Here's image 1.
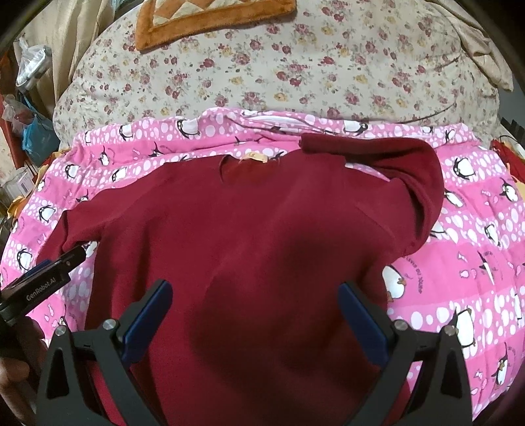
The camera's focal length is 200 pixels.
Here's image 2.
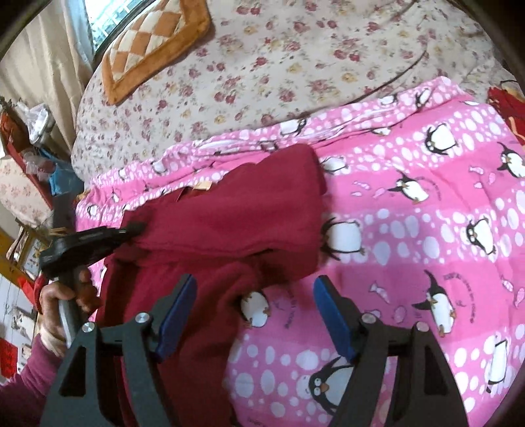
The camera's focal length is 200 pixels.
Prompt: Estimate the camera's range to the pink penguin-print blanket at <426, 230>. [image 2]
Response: 0.141 m

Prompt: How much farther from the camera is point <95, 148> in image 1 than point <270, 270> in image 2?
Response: 0.225 m

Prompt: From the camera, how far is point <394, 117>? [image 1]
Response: 0.281 m

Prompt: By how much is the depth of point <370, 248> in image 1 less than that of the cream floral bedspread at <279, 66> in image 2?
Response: 0.139 m

